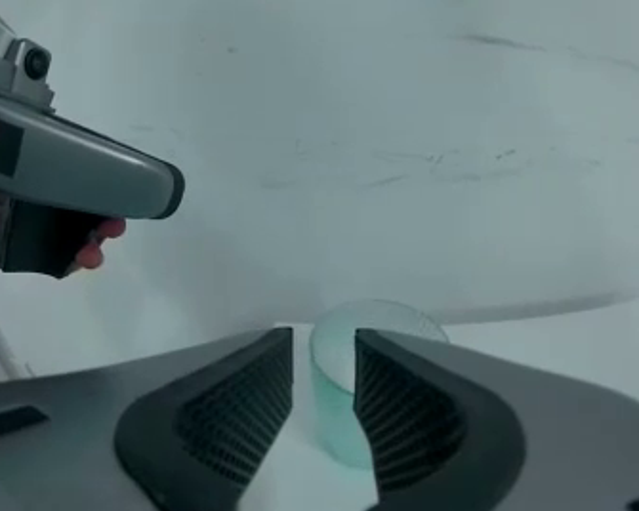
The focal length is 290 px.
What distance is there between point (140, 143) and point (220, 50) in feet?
0.520

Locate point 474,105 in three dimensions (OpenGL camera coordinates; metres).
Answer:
(0.176, 0.159, -0.267)

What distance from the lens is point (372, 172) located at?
0.313 m

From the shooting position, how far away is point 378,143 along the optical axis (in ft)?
0.972

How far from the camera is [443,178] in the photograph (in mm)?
310

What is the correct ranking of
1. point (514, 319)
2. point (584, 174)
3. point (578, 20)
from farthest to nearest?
point (514, 319), point (584, 174), point (578, 20)

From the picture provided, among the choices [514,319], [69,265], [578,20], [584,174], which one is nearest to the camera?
[69,265]

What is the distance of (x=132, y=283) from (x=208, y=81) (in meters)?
0.328

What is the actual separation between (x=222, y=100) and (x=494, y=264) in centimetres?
40.4

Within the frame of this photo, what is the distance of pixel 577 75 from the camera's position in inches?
9.18

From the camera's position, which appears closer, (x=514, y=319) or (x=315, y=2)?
(x=315, y=2)

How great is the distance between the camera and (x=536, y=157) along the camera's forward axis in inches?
11.34

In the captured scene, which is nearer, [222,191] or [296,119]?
[296,119]

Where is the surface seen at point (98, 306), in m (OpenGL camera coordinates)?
(-0.386, -0.109, -0.455)

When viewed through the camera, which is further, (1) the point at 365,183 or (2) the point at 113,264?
(2) the point at 113,264

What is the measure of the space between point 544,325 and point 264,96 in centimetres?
41.7

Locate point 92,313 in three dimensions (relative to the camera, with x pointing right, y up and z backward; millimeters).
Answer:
(-409, -128, -467)

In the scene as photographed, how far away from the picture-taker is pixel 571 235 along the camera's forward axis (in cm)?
33.5

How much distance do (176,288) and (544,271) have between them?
53.4 centimetres

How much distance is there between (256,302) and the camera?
0.410 meters

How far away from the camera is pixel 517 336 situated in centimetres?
28.9

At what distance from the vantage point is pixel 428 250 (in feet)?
1.166

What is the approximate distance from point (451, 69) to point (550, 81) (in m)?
0.134
